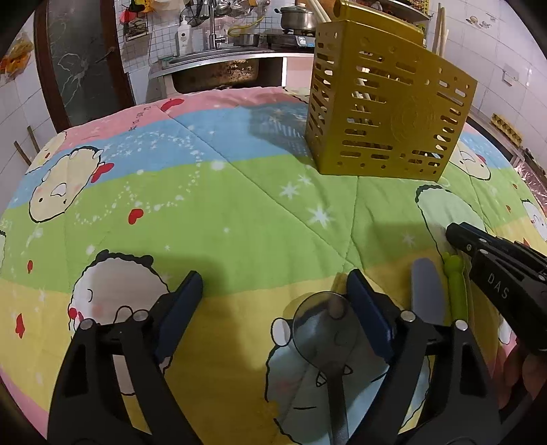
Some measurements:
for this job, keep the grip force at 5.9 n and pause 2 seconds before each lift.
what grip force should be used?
5.9 n
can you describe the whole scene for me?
two black gripper fingers are reaching over a table covered with a colorful cartoon-print cloth. there's a yellowish basket with holes in it at the back, and some utensils lie near the front and right. a kitchen counter with a sink and a pot is in the background.
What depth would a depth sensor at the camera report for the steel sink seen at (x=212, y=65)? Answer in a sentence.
The z-distance from the camera to the steel sink seen at (x=212, y=65) is 28.7 inches.
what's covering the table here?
a colorful cartoon-print cloth
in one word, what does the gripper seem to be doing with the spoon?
grasping
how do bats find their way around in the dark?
most bats use echolocation, making sounds and listening for the echoes.
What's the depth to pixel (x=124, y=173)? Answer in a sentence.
Along the camera's viewing axis, pixel (x=124, y=173) is 6.7 inches out.
